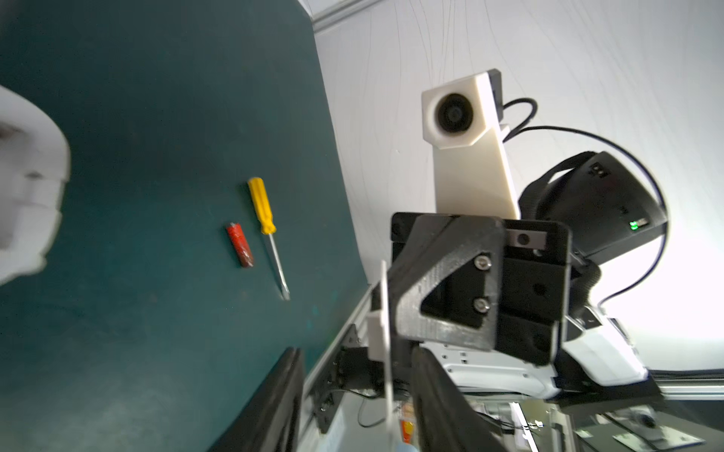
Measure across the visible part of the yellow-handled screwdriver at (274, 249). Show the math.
Physical span: about 15.9 cm
Opposite edges: (254, 177), (288, 299)
Span in the image = sqrt((288 - 254)^2 + (299 - 177)^2) = 127 px
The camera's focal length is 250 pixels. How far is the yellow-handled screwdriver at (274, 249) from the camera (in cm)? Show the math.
Distance from the camera = focal length * physical span / span in the image = 250 * 15.9 / 127 = 31.3 cm
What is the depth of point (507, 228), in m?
0.14
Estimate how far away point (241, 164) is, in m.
0.31
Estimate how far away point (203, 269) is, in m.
0.24
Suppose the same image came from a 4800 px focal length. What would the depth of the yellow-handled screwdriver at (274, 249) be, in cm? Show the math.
Distance from the camera = focal length * physical span / span in the image = 4800 * 15.9 / 127 = 600.9 cm
